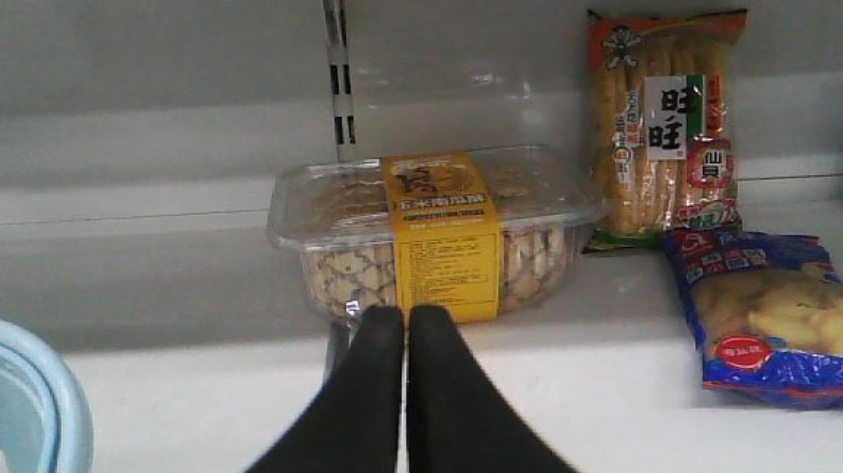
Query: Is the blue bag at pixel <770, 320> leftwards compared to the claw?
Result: no
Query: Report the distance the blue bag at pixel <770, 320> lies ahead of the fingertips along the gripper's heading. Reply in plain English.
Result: 0.277 metres forward.
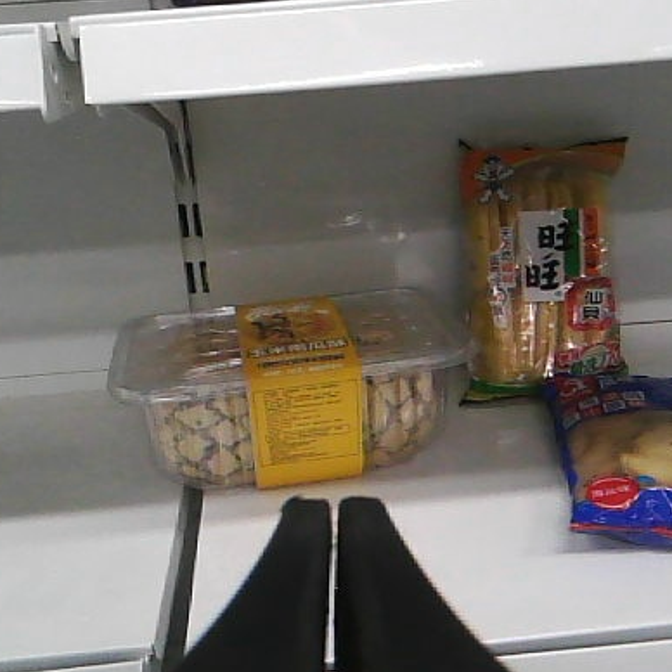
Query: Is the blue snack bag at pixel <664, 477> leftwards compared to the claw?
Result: no
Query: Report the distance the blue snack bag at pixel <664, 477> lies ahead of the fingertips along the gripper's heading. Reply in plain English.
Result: 0.321 metres forward.
